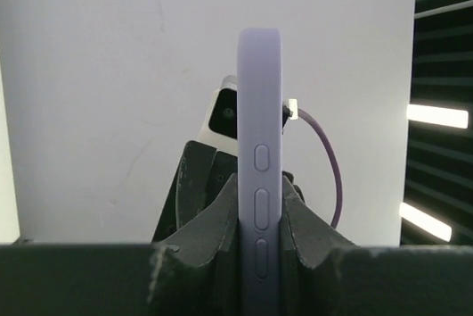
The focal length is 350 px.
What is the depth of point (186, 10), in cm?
73.6
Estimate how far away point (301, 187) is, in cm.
86.1
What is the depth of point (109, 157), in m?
0.747
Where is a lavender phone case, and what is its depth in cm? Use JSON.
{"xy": [260, 90], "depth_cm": 8.9}
